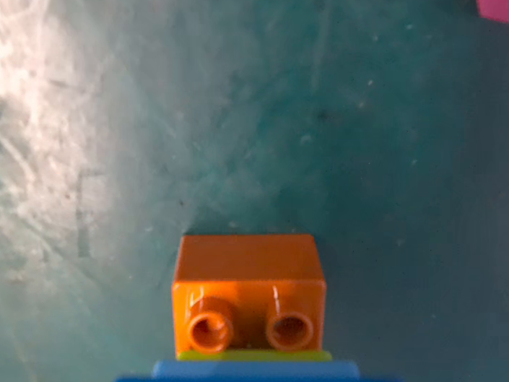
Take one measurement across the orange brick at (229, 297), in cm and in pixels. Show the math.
Real size ≈ 3.1 cm
Opposite edges: (172, 297), (325, 297)
Apparent size = 325 − 172 = 153 px
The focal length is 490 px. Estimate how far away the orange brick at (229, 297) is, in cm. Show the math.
Depth = focal length × real size / apparent size = 490 × 3.1 / 153 = 9.9 cm
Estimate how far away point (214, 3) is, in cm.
9.7
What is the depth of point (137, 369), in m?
0.129
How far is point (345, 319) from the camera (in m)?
0.126
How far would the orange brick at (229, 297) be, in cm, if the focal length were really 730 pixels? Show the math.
Depth = focal length × real size / apparent size = 730 × 3.1 / 153 = 14.8 cm
